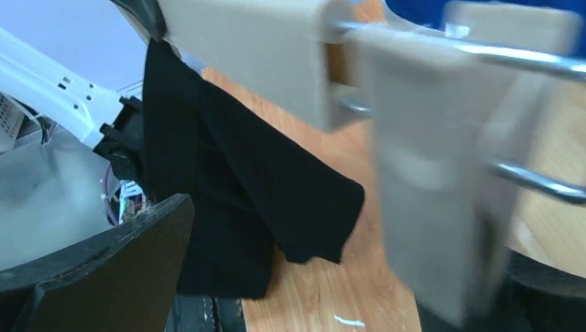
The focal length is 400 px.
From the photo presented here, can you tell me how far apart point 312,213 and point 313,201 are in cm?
1.4

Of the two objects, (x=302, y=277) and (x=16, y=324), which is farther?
(x=302, y=277)

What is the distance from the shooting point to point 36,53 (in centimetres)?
46.8

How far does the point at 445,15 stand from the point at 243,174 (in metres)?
0.176

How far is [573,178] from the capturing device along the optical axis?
428mm

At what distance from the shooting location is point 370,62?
0.067m

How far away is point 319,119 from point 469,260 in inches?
1.70

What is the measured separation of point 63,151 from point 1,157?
15.7 cm

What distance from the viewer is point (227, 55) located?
12.7cm

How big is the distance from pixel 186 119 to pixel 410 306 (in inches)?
11.54

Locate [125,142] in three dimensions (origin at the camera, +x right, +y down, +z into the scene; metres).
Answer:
(-0.203, -0.029, 0.498)

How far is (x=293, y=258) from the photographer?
1.379ft

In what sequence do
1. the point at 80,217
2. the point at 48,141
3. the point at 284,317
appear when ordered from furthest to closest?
the point at 48,141
the point at 80,217
the point at 284,317

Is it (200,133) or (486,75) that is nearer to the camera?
(486,75)

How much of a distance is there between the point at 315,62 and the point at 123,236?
2.59 inches

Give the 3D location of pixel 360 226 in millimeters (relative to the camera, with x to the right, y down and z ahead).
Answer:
(81, 72, 480)

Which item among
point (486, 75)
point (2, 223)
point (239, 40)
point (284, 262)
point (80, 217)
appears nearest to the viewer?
point (486, 75)

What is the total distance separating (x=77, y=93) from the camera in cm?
48.4

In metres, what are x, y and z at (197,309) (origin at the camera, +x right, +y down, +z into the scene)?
(-0.111, 0.168, 0.483)

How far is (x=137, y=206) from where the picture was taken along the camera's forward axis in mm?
611

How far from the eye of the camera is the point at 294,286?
46.3cm

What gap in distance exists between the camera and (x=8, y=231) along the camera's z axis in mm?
674

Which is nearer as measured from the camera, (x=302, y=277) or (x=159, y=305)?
(x=159, y=305)
